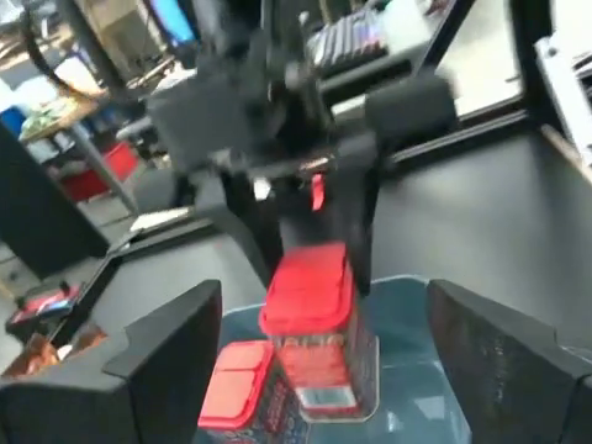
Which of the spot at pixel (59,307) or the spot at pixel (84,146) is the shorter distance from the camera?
spot at pixel (59,307)
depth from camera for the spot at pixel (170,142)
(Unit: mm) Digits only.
167
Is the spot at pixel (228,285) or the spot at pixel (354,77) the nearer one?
spot at pixel (228,285)
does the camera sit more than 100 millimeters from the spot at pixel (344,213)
Yep.
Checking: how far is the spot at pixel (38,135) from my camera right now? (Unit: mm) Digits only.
2637
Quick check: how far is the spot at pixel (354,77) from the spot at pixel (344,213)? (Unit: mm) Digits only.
681
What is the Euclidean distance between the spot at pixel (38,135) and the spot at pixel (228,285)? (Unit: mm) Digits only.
2753
